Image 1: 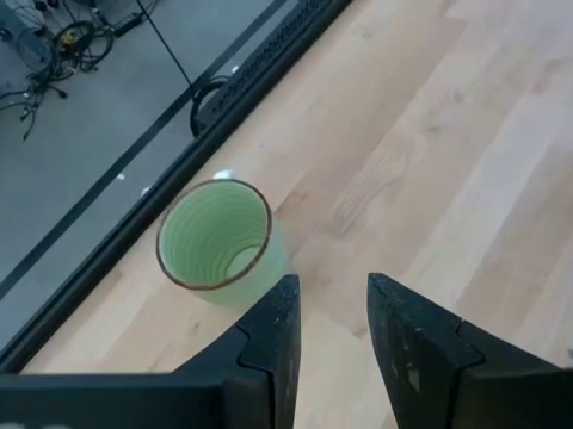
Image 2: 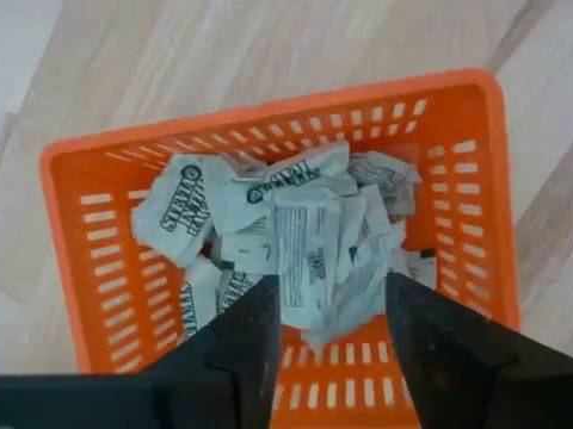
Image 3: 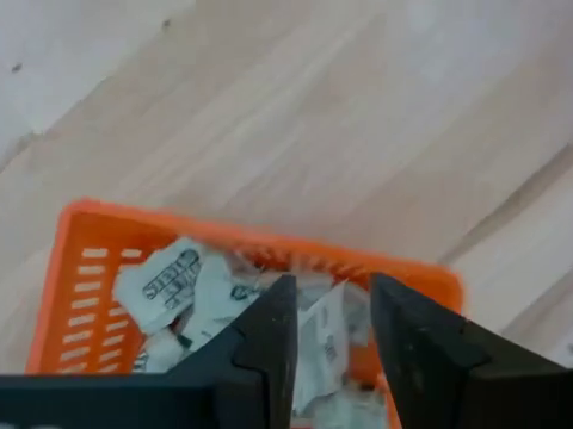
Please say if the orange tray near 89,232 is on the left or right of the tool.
Left.
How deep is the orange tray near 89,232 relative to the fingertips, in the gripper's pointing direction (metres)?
0.045 m.
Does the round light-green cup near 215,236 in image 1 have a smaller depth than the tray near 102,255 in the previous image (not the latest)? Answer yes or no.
No.
